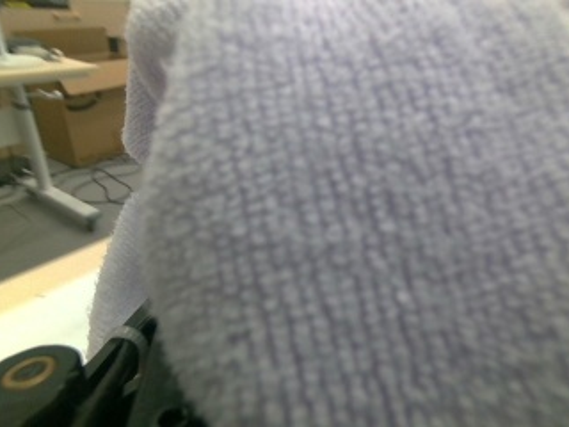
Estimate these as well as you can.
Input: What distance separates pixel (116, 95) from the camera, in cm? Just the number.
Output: 217
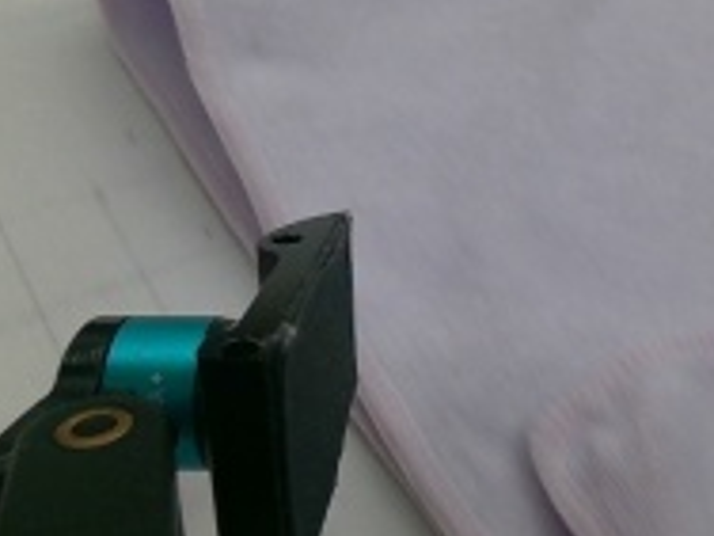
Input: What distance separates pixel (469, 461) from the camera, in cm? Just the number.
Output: 16
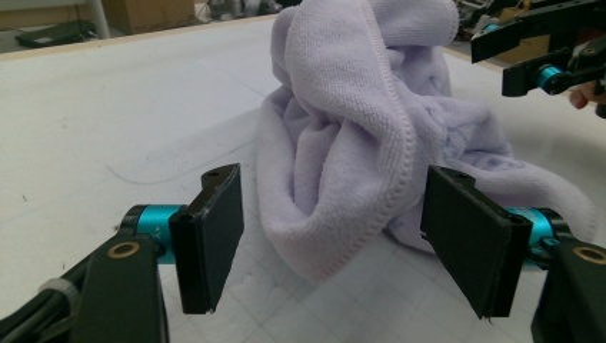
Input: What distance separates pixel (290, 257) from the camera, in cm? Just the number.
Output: 12
